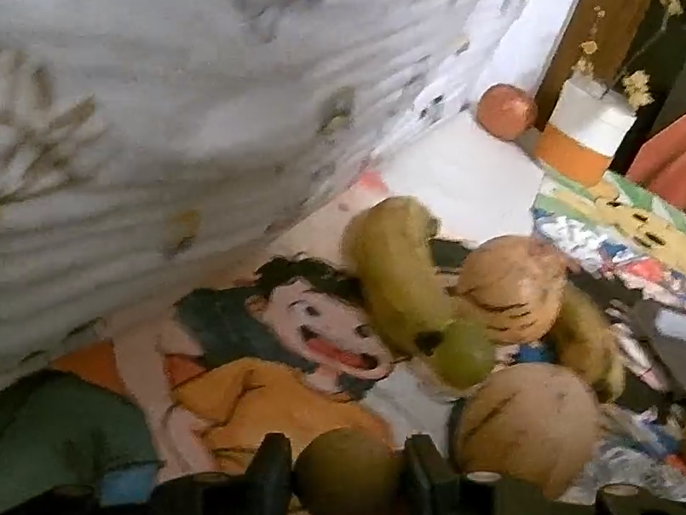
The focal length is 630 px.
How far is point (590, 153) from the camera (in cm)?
59.4
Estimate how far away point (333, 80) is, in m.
0.198
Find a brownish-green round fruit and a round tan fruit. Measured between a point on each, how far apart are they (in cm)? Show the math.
Brownish-green round fruit: pixel (347, 474), depth ≈ 13.3 cm
Round tan fruit: pixel (527, 424), depth ≈ 19.6 cm
Gap across the image ≈ 5.8 cm
Depth gap = 19.6 - 13.3 = 6.3 cm
Total distance = sqrt(gap across the image^2 + depth gap^2) = sqrt(5.8^2 + 6.3^2) = 8.6 cm
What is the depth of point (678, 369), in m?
0.337
